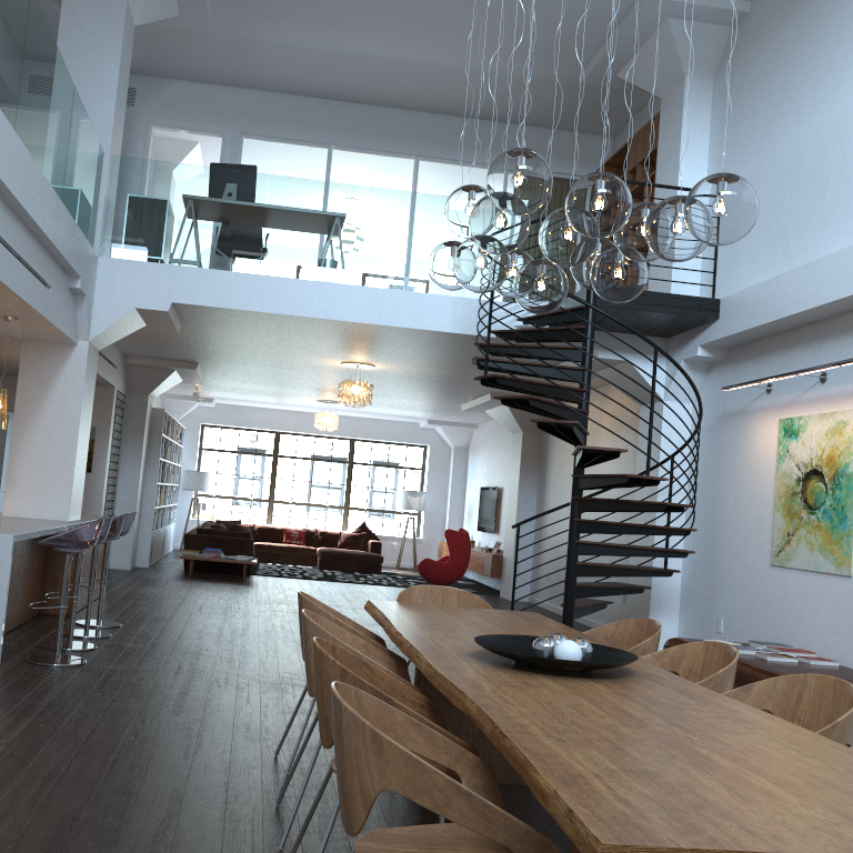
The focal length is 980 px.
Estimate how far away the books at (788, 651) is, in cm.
712.7
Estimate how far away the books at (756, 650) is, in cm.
705.1
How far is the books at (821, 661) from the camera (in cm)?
679.8
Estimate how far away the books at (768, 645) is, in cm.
744.5
